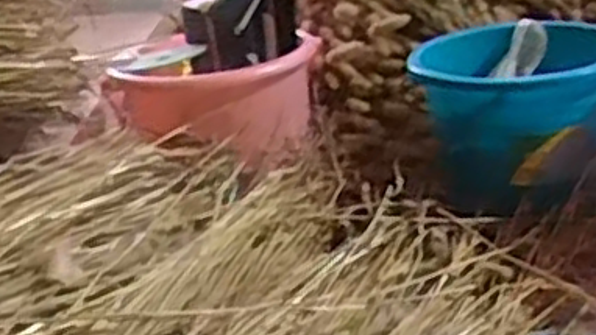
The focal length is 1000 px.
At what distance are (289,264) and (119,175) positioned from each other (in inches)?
7.50

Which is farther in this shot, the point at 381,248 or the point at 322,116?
the point at 322,116

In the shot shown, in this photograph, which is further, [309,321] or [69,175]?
[69,175]

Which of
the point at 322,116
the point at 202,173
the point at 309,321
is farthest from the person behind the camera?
the point at 322,116

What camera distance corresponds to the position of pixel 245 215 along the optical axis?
0.889 m

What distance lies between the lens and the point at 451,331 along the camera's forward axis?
0.795m

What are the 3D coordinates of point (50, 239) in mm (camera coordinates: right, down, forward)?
(-213, 62, 878)

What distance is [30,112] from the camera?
0.970 m

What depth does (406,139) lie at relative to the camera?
1133mm

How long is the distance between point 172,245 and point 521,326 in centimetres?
32.5

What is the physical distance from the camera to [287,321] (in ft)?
2.584

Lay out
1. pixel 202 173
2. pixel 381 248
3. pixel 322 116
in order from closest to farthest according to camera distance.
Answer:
pixel 381 248 → pixel 202 173 → pixel 322 116

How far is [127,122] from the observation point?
1.030 m

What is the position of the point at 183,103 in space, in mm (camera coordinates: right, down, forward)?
(-112, -62, 989)

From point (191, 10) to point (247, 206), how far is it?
0.268m

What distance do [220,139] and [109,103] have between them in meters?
0.155

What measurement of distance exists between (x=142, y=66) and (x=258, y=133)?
0.135m

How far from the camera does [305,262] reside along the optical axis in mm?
915

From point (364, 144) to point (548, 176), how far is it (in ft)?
0.932

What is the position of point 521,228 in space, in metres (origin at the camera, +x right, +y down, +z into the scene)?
(0.204, 0.055, 0.901)

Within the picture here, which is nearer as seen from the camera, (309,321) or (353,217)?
(309,321)

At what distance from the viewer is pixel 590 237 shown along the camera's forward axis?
91.0 cm

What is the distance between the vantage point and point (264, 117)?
0.983 meters
